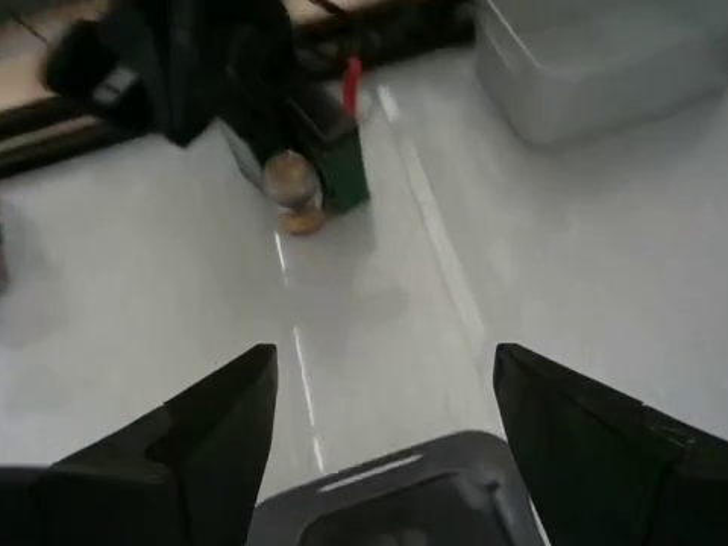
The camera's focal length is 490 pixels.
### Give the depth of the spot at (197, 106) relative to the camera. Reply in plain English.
The spot at (197, 106) is at a depth of 20.4 cm.

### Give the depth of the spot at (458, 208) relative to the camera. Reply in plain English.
The spot at (458, 208) is at a depth of 37.7 cm.

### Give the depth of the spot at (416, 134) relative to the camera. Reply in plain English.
The spot at (416, 134) is at a depth of 41.2 cm.

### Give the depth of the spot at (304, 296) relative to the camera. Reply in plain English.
The spot at (304, 296) is at a depth of 35.7 cm.

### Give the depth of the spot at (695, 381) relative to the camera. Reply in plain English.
The spot at (695, 381) is at a depth of 30.6 cm.

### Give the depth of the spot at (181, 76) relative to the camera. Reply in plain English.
The spot at (181, 76) is at a depth of 19.8 cm.

